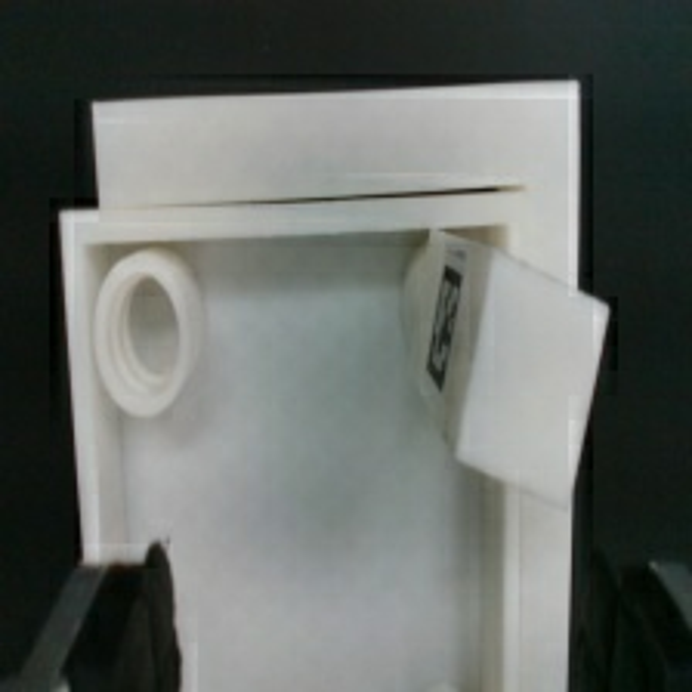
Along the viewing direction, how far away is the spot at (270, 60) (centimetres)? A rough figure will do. 19cm
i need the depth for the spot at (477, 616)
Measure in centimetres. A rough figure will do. 22cm
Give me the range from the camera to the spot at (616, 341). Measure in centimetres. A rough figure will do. 21cm
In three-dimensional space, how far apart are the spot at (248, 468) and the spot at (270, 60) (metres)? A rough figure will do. 0.09m
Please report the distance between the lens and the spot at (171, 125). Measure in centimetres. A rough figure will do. 17cm
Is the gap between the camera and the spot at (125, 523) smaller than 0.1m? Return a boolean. false
